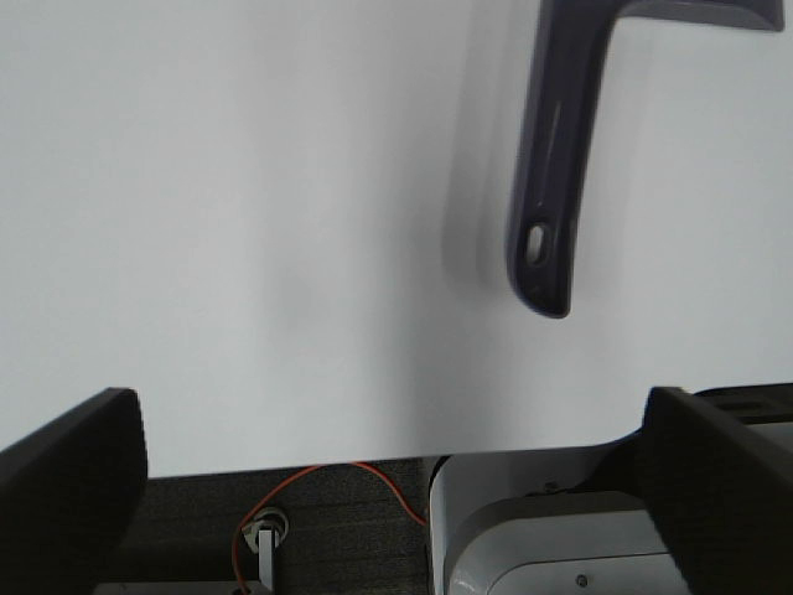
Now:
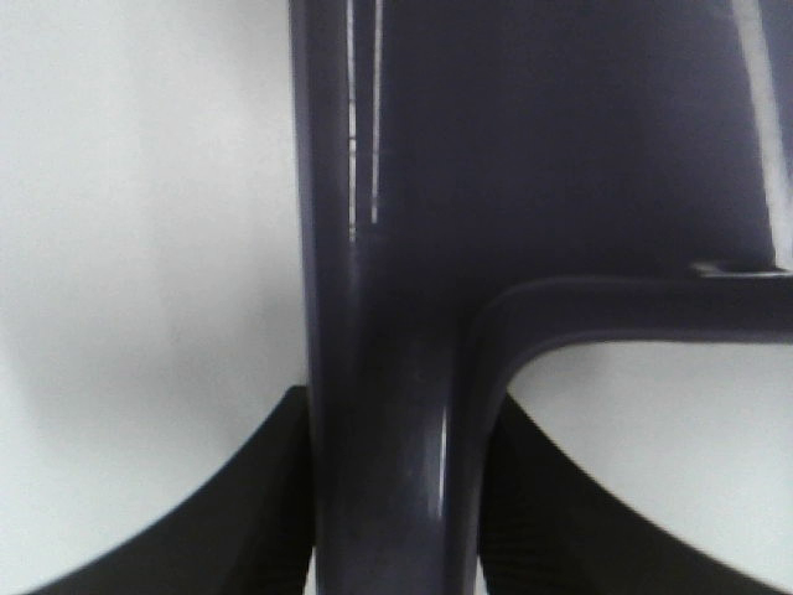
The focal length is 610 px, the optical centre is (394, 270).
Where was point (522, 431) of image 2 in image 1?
on the gripper
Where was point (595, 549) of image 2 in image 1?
on the gripper
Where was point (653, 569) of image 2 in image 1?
on the gripper
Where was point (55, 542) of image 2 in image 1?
[349, 145]
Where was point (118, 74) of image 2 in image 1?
out of view
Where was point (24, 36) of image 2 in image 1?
out of view
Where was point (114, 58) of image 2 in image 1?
out of view
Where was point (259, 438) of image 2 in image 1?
on the gripper
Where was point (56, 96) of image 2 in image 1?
out of view
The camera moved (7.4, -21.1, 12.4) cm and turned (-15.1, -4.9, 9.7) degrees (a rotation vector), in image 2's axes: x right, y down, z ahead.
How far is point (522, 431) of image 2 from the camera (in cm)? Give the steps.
Same point in image 1: it moves with the camera, so can't triangulate
Estimated depth: about 9.8 cm
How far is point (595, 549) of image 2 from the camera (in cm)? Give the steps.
Same point in image 1: it moves with the camera, so can't triangulate
Estimated depth: about 6.8 cm
